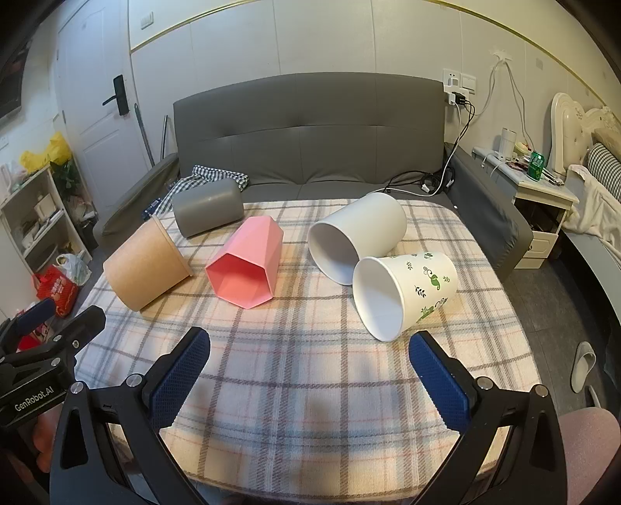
> The surface at (138, 259) and the surface at (170, 166): which is further from the camera?
the surface at (170, 166)
> Give me the range from the camera to the surface at (355, 369). Answer in meters.
0.179 m
> Which is further into the scene, the surface at (360, 133) or the surface at (295, 447)?
the surface at (360, 133)
> What's the distance from my viewpoint to the surface at (271, 276) (meters)?
0.220 m
> what depth is the surface at (144, 280) at
Answer in meters.
0.208 m
